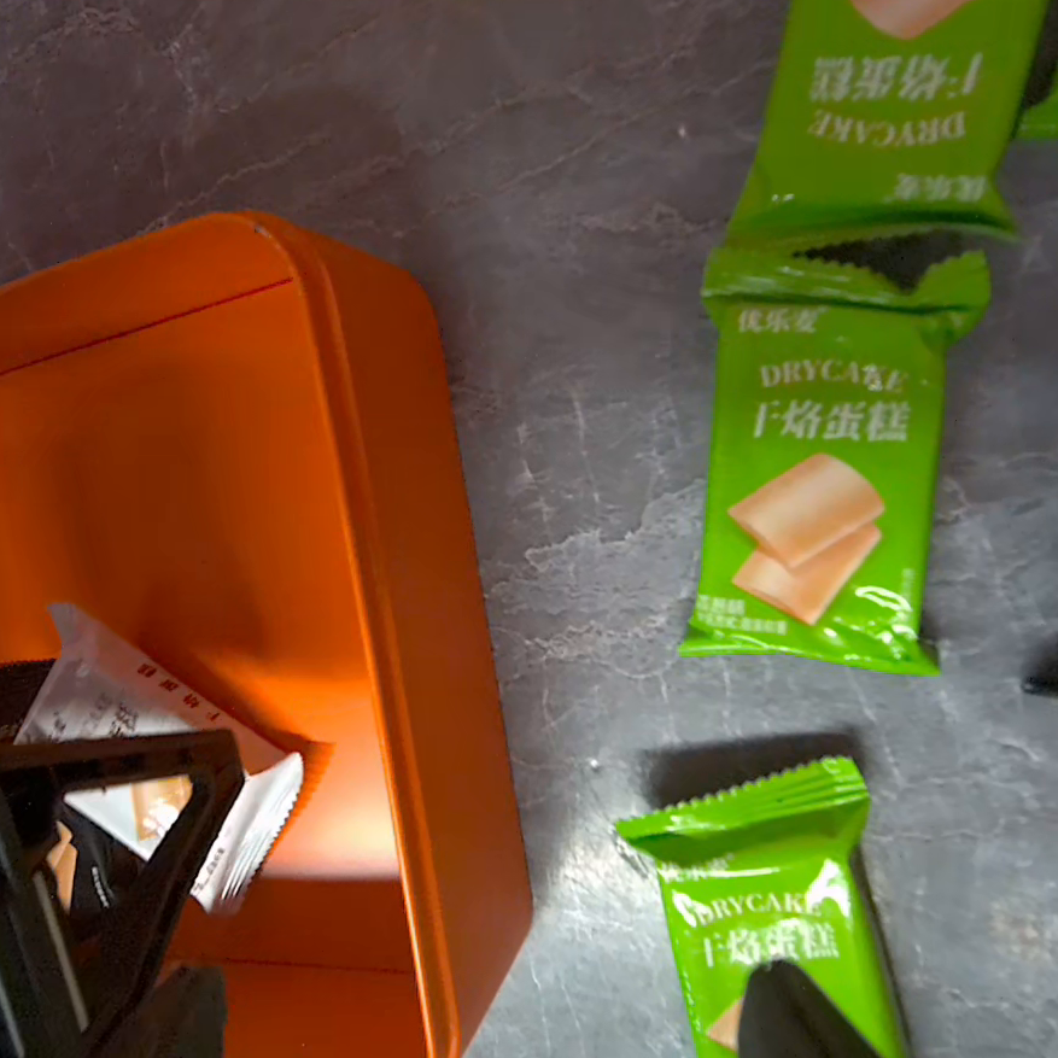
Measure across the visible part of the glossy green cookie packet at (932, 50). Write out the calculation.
Physical size ~ 4.3 cm
Edge pixels: (787, 23), (1027, 68)
Size in the image = sqrt((1027 - 787)**2 + (68 - 23)**2) = 244 px
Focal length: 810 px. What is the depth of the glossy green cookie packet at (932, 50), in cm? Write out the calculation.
Depth = focal length * physical size / size in the image = 810 * 4.3 / 244 = 14.3 cm
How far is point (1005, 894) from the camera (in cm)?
17.7
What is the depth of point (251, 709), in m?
0.24
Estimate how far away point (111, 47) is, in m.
0.24
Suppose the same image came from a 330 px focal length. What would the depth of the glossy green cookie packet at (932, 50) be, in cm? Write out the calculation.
Depth = focal length * physical size / size in the image = 330 * 4.3 / 244 = 5.8 cm
